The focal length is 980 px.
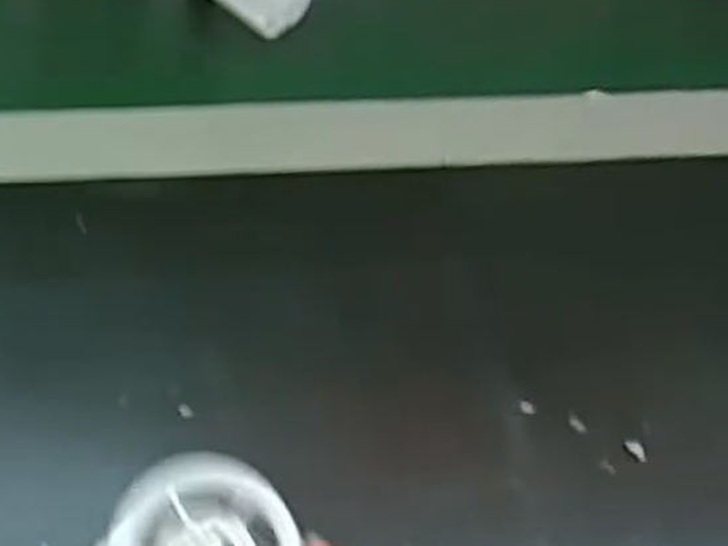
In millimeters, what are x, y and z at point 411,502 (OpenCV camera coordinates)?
(14, 86, 384)

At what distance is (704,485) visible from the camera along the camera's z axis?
422 mm

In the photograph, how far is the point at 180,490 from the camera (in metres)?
0.310

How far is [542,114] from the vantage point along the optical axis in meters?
0.509

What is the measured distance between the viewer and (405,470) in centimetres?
39.2

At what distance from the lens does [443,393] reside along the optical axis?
0.416 meters

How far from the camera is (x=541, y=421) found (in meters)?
0.415

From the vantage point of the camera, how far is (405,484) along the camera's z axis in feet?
1.274

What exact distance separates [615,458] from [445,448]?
67 millimetres

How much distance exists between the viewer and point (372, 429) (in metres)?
0.405

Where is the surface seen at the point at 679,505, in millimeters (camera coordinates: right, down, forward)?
(114, 88, 416)

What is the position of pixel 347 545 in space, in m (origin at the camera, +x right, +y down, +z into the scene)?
(-0.009, 0.101, 0.376)

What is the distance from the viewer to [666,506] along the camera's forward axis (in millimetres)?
414
